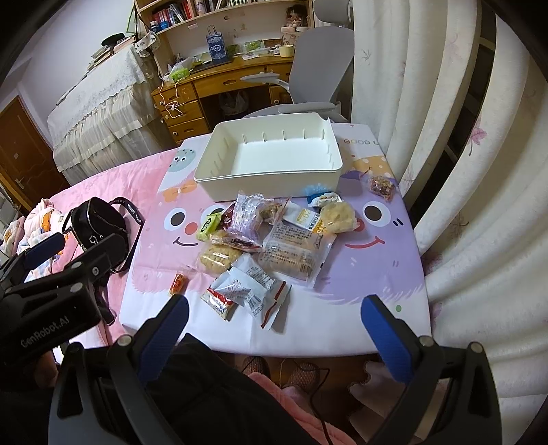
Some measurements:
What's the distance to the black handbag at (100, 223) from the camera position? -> Approx. 542 mm.
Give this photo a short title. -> Snack packets beside an empty bin
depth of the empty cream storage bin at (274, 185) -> Approx. 424 mm.
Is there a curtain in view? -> Yes, on the right.
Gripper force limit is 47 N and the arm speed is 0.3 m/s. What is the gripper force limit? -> 47 N
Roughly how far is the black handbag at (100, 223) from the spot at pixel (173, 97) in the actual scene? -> Approx. 1095 mm.
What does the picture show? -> Seen from above between dark gripper parts, a table with a cartoon-face pattern holds assorted packets and an empty bin, with a bed, desk, chair and curtains around it.
